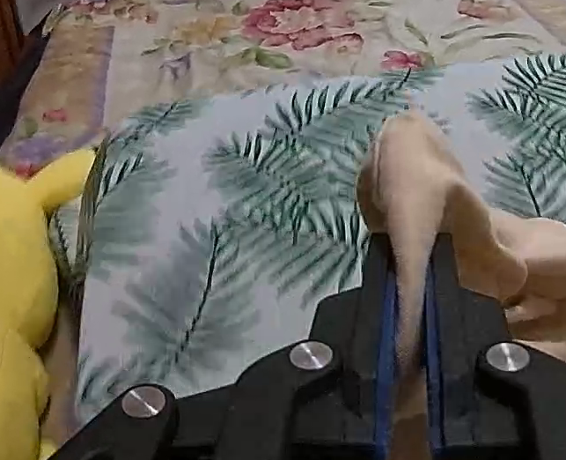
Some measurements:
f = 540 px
Q1. Say the depth of the surface at (x=254, y=102). Round it.
A1. Somewhere near 41 centimetres.

Q2. How far does the surface at (x=475, y=305) sit from the surface at (x=554, y=170)? Round it.
A2. Best guess: 27 centimetres.

Q3. What depth would a depth sensor at the camera report for the surface at (x=563, y=456)? Round it.
A3. I'd estimate 6 centimetres.

Q4. please estimate depth for the surface at (x=370, y=116)
Round it.
A4. The surface at (x=370, y=116) sits about 38 centimetres away.

